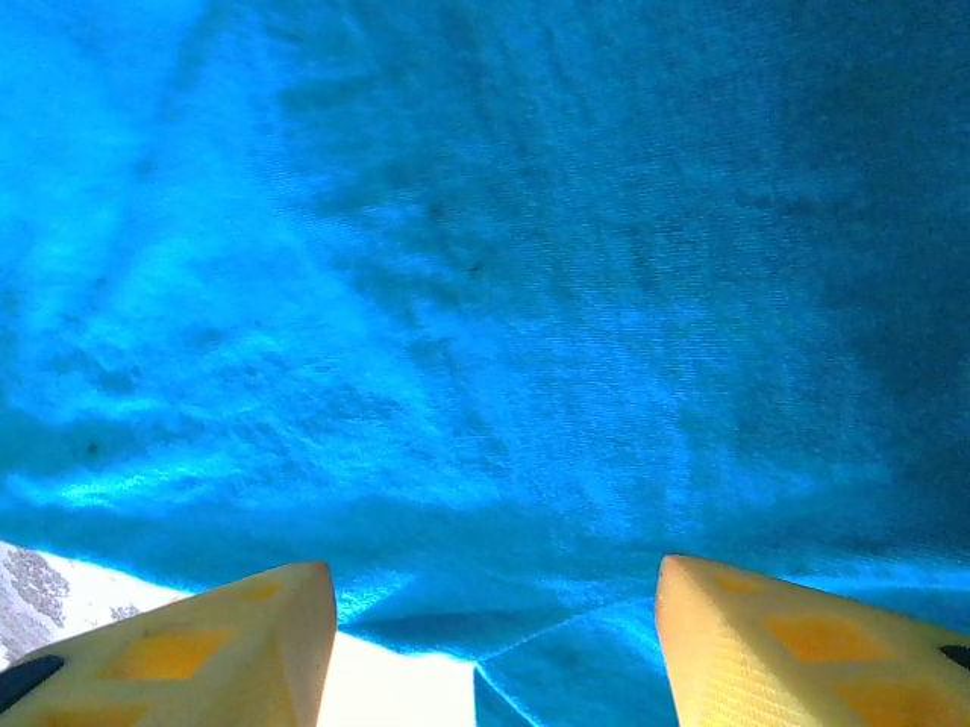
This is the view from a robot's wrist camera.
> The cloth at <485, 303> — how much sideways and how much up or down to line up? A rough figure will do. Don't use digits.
zero centimetres to the left, then three centimetres up
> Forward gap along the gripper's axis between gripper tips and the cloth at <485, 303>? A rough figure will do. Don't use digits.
five centimetres
